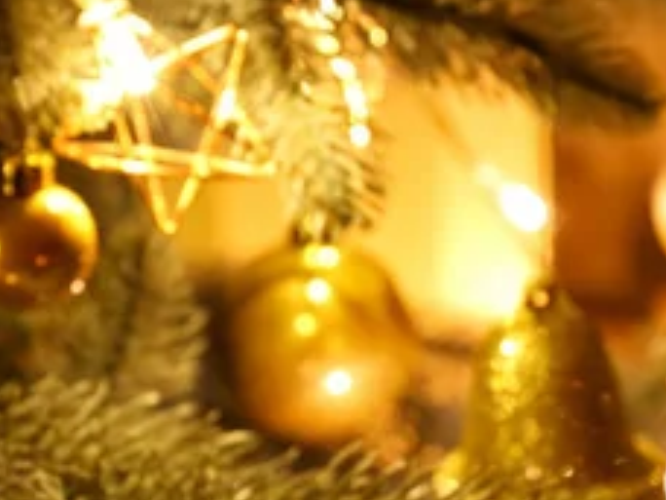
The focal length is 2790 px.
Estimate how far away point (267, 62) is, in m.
0.73
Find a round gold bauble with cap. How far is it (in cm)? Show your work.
Location: (319, 346)
Edge pixels: (281, 252), (354, 440)
Span in pixels = sqrt((354 - 281)**2 + (440 - 252)**2) = 202 px
True span ~ 5.7 cm
Distance = focal length * true span / span in pixels = 2790 * 5.7 / 202 = 78.7 cm
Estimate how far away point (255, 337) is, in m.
0.80
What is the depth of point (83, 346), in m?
0.81
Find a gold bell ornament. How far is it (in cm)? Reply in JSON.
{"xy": [550, 407], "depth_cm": 74.9}
